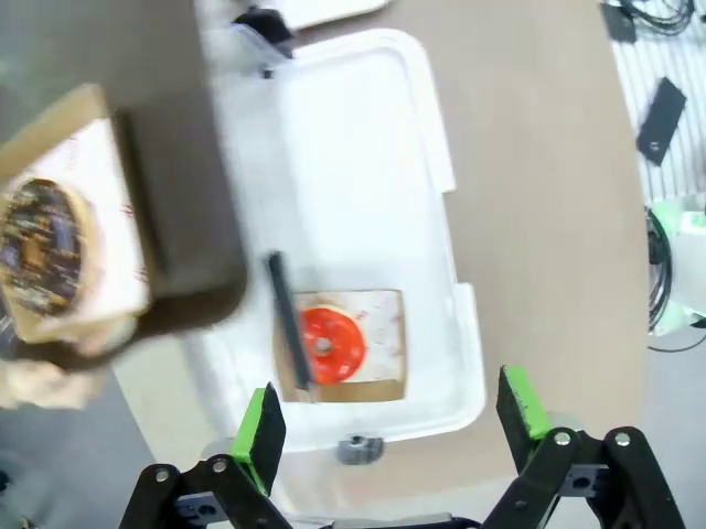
Find the real distance, not the image one, between the spot at <119, 198> and the spot at <289, 504>. Report lengths in cm.
Roughly 51.4 centimeters
What's the distance to the spot at <277, 376> from the camera position in cm?
Roughly 44.2 centimeters
How much deeper does the spot at <246, 319> sit in the image than the spot at <399, 19> in cm?
Roughly 8.9 centimeters
How far does the camera sit from the spot at <289, 504> in cm?
Roughly 52.2 centimeters
Under 20 centimeters from the camera, the spot at <375, 146>?
No
